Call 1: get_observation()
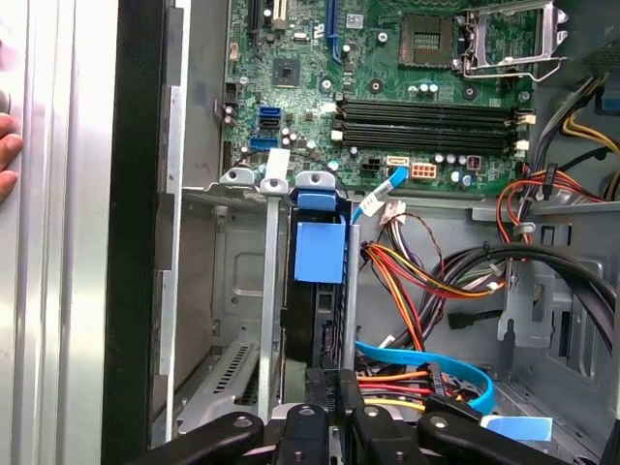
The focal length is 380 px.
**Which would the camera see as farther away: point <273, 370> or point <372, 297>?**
Point <372, 297>.

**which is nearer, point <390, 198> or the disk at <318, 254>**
The disk at <318, 254>.

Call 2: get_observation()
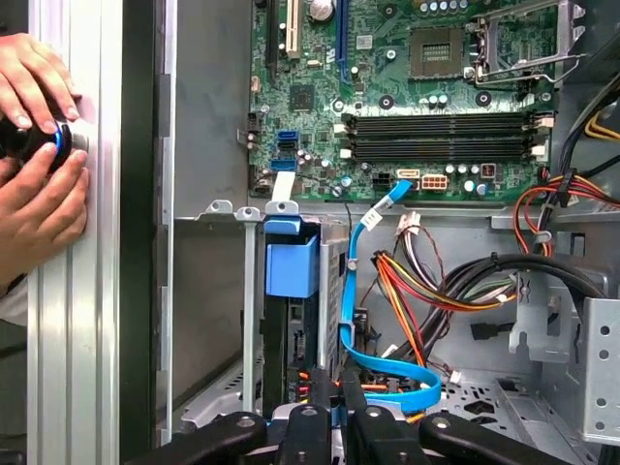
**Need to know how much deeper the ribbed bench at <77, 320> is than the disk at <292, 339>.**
Approximately 21.6 centimeters.

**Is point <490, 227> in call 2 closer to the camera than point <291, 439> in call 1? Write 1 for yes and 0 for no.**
0

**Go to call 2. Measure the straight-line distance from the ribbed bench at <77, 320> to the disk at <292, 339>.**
Approximately 32.7 centimeters.

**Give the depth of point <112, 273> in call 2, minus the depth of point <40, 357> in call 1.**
6.8 centimeters.

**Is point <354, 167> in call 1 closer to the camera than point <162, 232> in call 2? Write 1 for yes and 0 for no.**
0

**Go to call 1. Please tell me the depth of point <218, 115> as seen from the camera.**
Approximately 29.3 centimeters.

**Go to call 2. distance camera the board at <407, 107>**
Approximately 30.9 centimeters.

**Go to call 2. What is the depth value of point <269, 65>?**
Approximately 32.4 centimeters.

